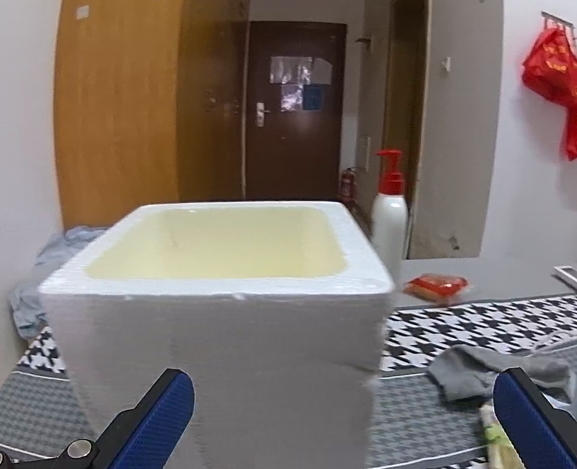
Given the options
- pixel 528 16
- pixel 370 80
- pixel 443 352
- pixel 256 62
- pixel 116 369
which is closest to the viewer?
pixel 116 369

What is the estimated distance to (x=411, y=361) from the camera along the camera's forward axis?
34.5cm

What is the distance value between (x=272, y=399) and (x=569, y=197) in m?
1.789

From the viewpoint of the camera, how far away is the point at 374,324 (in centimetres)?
15.8

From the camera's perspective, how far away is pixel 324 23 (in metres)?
3.473

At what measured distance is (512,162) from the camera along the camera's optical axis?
1297mm

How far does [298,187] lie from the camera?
4.034 metres

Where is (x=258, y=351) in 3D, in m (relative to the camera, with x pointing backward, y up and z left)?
(-0.159, -0.053, 0.014)

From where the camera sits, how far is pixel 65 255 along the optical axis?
4.120 ft

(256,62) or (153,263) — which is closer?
(153,263)

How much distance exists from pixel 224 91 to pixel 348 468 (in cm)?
263.1

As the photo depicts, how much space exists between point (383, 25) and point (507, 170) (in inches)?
83.68

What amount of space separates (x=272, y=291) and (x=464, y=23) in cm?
187.8

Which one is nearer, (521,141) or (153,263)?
(153,263)

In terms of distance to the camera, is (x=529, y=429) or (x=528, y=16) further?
(x=528, y=16)

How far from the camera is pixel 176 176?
1415mm

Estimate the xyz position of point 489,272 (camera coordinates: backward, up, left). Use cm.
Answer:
(-55.1, -6.1, -34.2)

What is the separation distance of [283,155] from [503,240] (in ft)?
9.348

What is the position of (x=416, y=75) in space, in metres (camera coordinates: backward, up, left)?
(-2.358, 1.186, -0.888)

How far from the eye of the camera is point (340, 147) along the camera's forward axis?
3907 millimetres

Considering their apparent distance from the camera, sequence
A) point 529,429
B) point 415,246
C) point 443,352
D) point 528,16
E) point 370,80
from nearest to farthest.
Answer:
1. point 529,429
2. point 443,352
3. point 528,16
4. point 415,246
5. point 370,80

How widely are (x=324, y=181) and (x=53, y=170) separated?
10.003ft

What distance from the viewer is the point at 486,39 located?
49.72 inches
